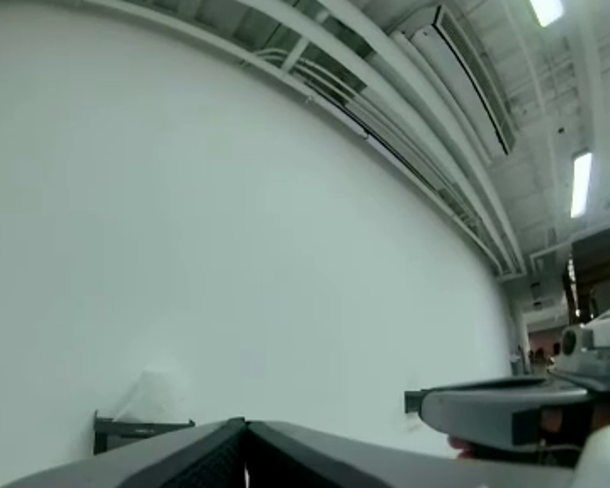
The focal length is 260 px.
(1) Please compute the straight-line distance between the pale roll seen at (145,393) and the surface at (109,150). (in mm) Roughly is fine.
Solution: 609mm
(2) What distance is the pale roll seen at (145,393) from the camera at? (in mm) Roughly is fine.
Solution: 377mm
(3) Estimate depth: the surface at (354,102). (in mm) Roughly is fine.
Solution: 1429mm
(4) distance from camera to the surface at (420,259)? (in mm) Roughly is fine.
Solution: 1527mm
(5) Estimate the real-world distance between the surface at (175,274) and the surface at (157,124). (in mm) Roughly is fine.
Solution: 481mm
(6) dist the surface at (354,102) to the surface at (420,259)? (in mm) Roughly is fine.
Solution: 947mm
(7) Work out how far the surface at (175,274) is from the camera's viewpoint. (in mm) Roughly is fine.
Solution: 533mm
(8) How far would I have to move to get from the surface at (180,96) to the surface at (267,67) in a straight line? (in mm) Roughly is fine.
Solution: 512mm
